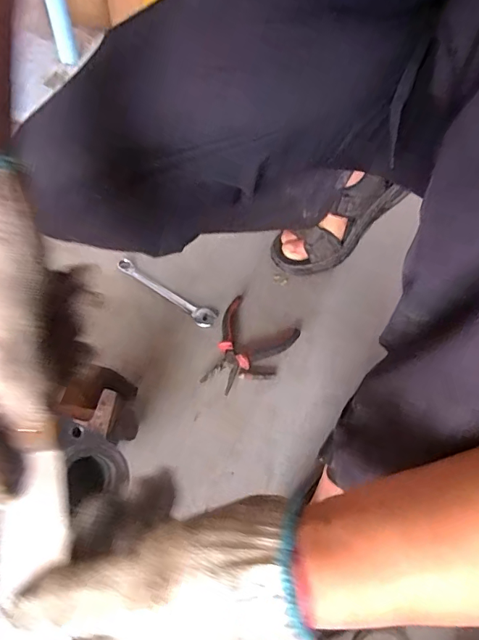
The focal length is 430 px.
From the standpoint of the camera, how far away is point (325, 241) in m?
0.640

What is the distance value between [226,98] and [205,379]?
0.302 metres

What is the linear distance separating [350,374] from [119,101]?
401 millimetres

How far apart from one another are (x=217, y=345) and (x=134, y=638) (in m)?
0.400

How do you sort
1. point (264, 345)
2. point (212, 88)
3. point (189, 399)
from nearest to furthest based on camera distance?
1. point (212, 88)
2. point (189, 399)
3. point (264, 345)

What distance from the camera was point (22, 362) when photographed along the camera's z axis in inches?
7.80

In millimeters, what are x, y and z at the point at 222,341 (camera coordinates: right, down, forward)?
(-21, 30, 554)

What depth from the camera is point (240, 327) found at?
1.915ft

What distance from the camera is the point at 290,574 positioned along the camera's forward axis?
173mm

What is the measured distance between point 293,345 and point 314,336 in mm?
35

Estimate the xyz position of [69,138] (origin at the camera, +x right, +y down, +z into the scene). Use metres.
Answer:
(-0.153, -0.161, 0.397)

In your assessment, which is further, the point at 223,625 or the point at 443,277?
the point at 443,277

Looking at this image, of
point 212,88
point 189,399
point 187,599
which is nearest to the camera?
point 187,599

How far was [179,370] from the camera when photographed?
53.5 cm

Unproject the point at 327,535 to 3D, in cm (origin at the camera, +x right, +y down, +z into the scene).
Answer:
(4.0, 9.7, 18.5)

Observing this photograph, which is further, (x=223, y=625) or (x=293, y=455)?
(x=293, y=455)

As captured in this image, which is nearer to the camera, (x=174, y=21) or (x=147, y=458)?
(x=174, y=21)

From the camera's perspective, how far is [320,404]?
1.698 feet

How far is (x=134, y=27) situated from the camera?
0.409m

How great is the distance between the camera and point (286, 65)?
33.8 cm

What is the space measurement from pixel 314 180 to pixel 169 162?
248 millimetres

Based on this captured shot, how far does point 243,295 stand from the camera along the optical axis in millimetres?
624
